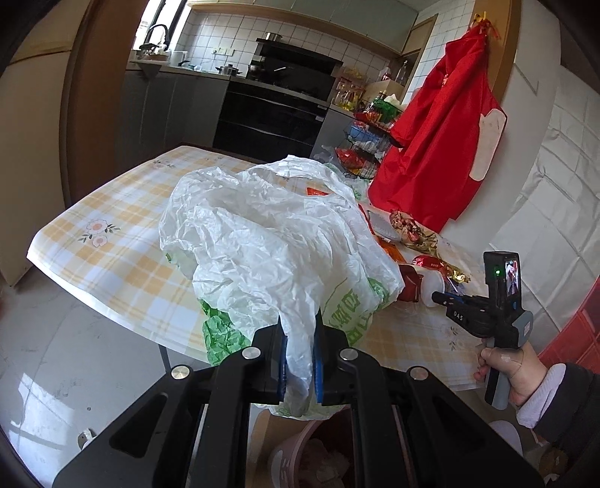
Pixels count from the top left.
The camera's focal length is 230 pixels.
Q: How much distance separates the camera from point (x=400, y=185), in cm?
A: Along the camera's viewing axis, point (x=400, y=185) is 75.0 centimeters out.
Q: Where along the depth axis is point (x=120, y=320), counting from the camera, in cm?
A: From the viewpoint of this photo, point (x=120, y=320) is 19.2 centimeters away.
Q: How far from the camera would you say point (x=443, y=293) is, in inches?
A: Point (x=443, y=293) appears at a camera distance of 12.9 inches.
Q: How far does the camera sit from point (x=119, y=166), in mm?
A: The camera sees point (x=119, y=166) at a depth of 1045 millimeters.
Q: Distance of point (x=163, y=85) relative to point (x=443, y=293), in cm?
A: The distance from point (x=443, y=293) to point (x=163, y=85) is 187.7 centimeters.
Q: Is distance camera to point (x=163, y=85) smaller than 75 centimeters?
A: No
